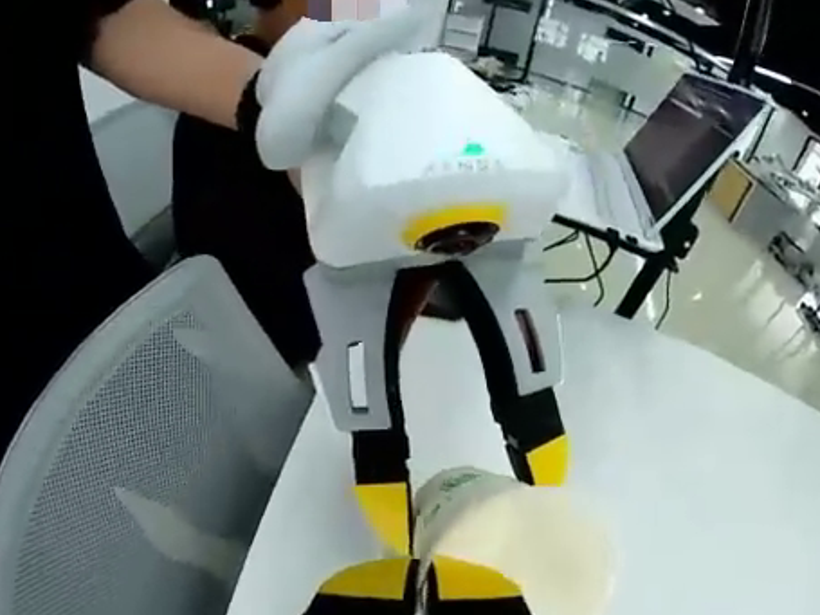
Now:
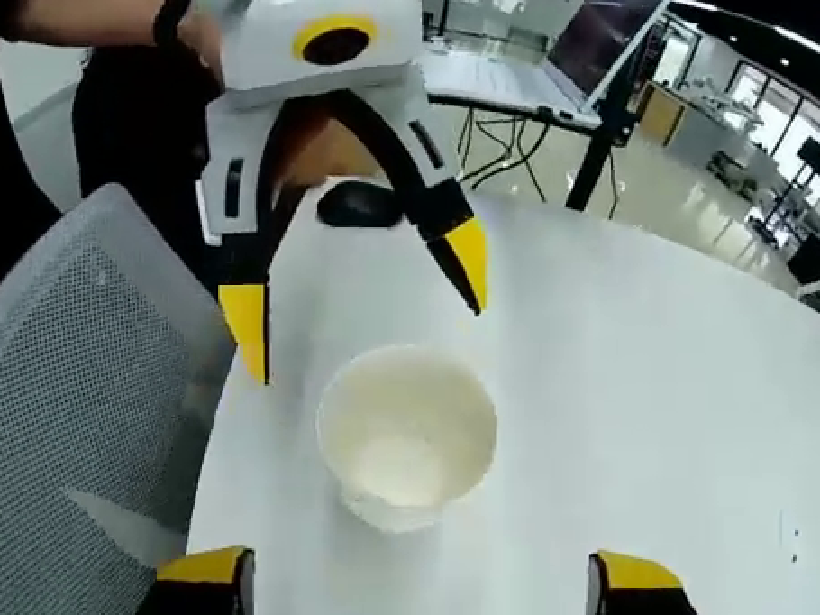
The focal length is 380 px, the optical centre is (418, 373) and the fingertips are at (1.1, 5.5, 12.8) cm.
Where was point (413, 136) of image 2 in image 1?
[516, 326]
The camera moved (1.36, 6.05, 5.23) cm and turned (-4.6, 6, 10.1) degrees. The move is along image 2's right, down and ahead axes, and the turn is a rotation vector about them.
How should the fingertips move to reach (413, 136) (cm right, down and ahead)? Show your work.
In image 1: (516, 326)
Lens distortion: too large to triangulate
Depth ≈ 15.2 cm
Right of the camera ≈ -0.2 cm
Down from the camera ≈ -11.1 cm
Offset = (right, down, depth) - fingertips = (-0.2, -11.1, 15.2) - (1.1, 5.5, 12.8) = (-1.3, -16.6, 2.4) cm
Between the fingers? no
